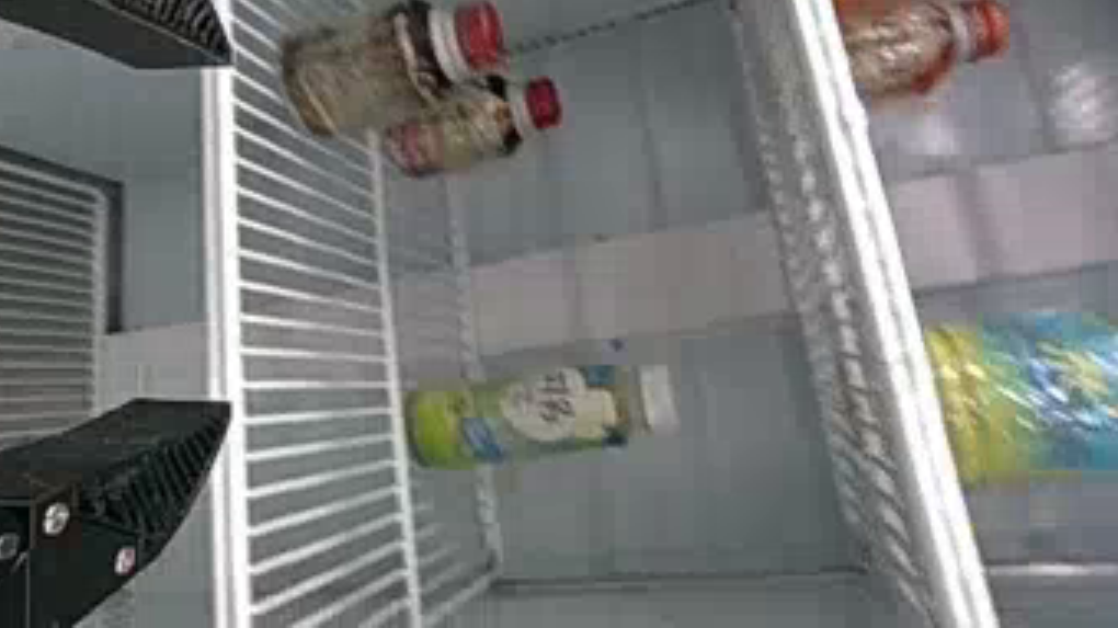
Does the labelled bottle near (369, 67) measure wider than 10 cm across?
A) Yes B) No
B
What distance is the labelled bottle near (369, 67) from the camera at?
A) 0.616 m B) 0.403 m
B
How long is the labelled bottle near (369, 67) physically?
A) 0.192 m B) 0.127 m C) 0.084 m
B
